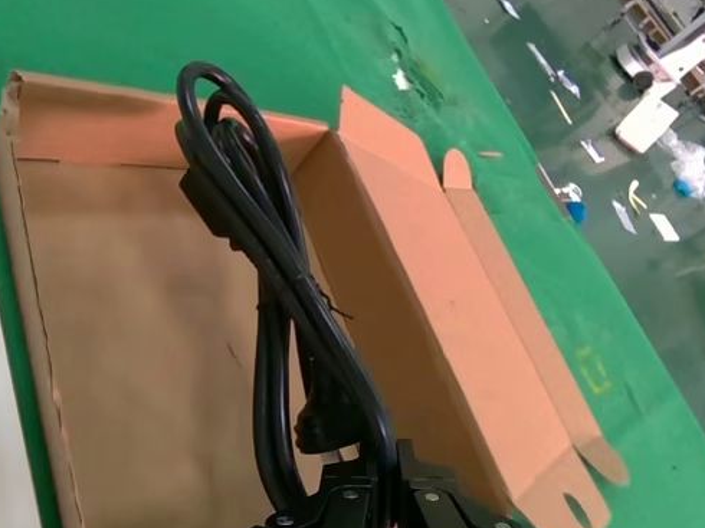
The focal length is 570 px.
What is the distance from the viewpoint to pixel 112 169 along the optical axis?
29.2 cm

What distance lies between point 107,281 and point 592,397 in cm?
39.7

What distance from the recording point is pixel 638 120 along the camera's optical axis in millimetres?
3605

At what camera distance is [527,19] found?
3841mm

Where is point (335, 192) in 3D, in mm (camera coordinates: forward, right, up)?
(350, -10, 45)

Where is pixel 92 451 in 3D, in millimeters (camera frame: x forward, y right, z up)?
(220, -101, -73)

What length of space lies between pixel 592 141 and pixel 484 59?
926 millimetres

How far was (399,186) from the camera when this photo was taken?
0.39 meters

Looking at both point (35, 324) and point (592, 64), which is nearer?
point (35, 324)

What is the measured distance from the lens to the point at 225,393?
270 mm

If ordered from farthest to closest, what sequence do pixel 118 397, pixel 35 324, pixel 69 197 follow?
pixel 69 197 → pixel 118 397 → pixel 35 324

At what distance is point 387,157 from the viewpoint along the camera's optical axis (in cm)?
40.3

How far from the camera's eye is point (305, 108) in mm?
433

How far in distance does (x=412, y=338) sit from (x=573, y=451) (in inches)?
7.34

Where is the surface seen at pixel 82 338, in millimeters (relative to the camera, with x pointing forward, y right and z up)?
(239, -114, -32)

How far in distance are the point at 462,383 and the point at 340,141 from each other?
161 millimetres

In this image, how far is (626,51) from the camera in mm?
4925

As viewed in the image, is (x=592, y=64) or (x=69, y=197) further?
(x=592, y=64)

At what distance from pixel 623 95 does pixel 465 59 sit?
4435 mm

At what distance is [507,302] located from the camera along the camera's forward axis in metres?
0.47

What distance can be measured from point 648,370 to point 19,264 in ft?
1.84

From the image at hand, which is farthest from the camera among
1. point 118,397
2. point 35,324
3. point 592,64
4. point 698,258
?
point 592,64

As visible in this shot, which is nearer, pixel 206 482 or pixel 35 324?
pixel 35 324
